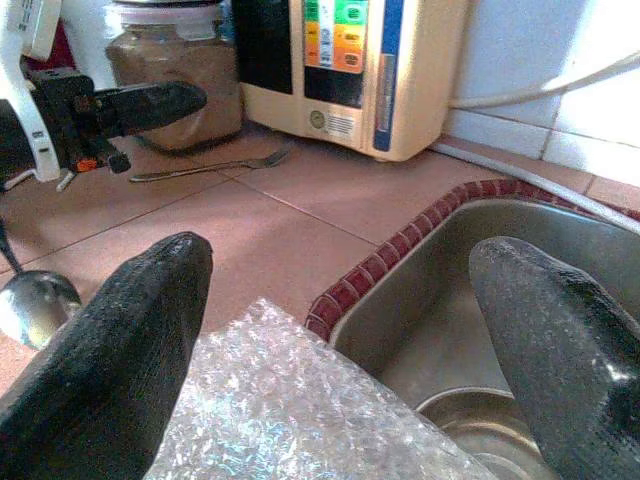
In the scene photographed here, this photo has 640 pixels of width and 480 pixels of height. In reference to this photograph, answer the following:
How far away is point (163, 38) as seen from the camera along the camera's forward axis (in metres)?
0.40

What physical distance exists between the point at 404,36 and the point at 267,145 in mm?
201

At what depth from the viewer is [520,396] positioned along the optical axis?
0.08m

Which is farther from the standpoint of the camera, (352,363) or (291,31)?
(291,31)

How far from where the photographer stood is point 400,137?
0.38m

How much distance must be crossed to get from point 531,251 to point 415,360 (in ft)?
1.06

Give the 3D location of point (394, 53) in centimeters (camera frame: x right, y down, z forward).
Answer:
(6.7, -15.7, 34.7)

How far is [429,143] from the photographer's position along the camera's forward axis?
1.395 ft

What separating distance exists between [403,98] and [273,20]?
162 mm

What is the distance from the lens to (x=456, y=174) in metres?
0.42

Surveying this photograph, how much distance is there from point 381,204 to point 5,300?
28.8cm

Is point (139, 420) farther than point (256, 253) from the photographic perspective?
No

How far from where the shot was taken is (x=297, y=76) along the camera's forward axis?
41.7cm

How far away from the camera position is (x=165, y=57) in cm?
40.1

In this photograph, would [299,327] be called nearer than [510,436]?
Yes

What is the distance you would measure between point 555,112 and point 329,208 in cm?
27.6

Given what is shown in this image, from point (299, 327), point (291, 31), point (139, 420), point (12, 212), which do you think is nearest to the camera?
point (139, 420)

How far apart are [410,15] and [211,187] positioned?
0.23m

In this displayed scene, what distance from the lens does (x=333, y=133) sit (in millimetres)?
419

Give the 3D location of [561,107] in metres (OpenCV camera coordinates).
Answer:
(0.261, -0.134, 0.422)

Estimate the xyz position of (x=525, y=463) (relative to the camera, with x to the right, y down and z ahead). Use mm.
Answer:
(162, 179, 307)

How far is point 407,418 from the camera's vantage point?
0.16 m

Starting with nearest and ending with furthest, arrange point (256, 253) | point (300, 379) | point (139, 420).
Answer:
point (139, 420)
point (300, 379)
point (256, 253)
